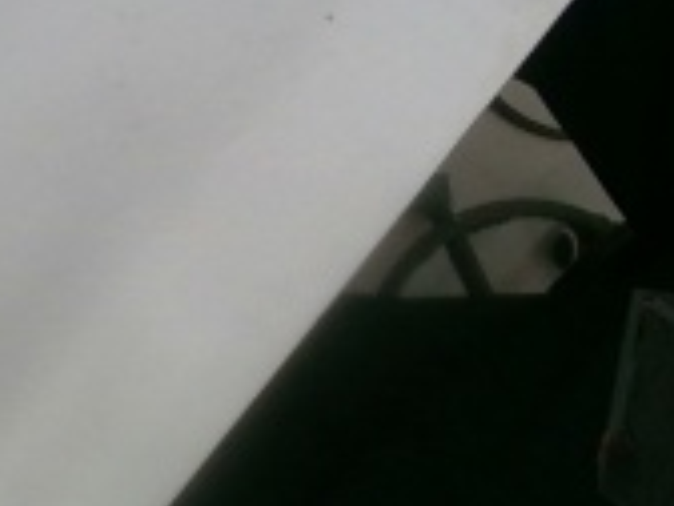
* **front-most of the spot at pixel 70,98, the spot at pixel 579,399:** spot at pixel 70,98
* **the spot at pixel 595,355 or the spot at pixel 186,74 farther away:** spot at pixel 595,355
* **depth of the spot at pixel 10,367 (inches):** 9.5
